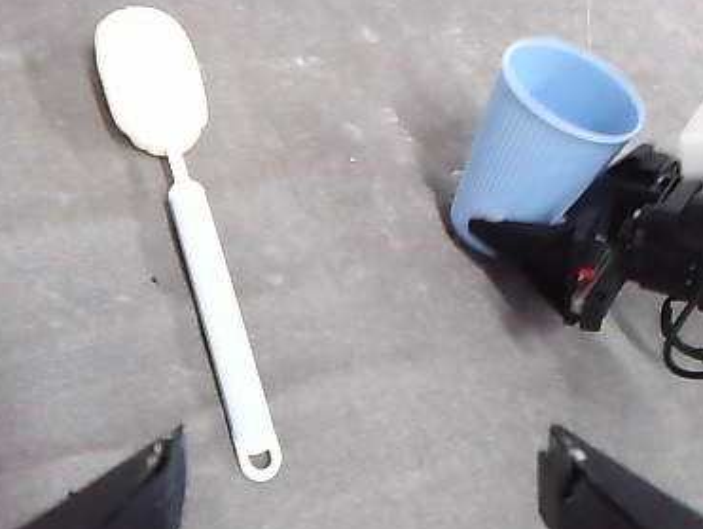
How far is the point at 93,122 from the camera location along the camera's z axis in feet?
1.60

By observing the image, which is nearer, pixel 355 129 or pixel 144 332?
pixel 144 332

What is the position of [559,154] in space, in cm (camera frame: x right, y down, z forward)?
(10.6, -5.6, 43.6)

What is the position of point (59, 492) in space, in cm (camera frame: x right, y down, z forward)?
(-12.1, 9.5, 35.8)

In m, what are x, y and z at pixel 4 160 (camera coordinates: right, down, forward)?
(-0.179, -0.054, 0.451)

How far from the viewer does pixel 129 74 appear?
1.501 ft

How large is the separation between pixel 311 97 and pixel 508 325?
197mm

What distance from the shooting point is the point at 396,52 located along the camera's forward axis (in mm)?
631

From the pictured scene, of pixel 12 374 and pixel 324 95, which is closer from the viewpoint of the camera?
pixel 12 374

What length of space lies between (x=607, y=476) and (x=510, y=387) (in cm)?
37.3

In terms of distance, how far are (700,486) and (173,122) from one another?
355 mm

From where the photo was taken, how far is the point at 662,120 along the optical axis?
702mm

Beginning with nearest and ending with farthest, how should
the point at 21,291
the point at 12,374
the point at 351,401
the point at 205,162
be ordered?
the point at 12,374 → the point at 21,291 → the point at 351,401 → the point at 205,162

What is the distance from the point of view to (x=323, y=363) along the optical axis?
0.44m

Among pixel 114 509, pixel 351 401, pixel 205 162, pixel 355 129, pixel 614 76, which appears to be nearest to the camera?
pixel 114 509

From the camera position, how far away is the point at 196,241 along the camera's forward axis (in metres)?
0.44

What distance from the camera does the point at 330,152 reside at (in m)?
0.54

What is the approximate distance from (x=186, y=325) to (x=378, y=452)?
0.374 ft

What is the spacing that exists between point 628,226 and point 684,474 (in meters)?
0.15

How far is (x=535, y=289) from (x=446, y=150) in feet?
0.39

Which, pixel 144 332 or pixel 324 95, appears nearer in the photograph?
pixel 144 332

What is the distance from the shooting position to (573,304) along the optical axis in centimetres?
44.9

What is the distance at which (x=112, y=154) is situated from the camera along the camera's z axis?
1.567 feet
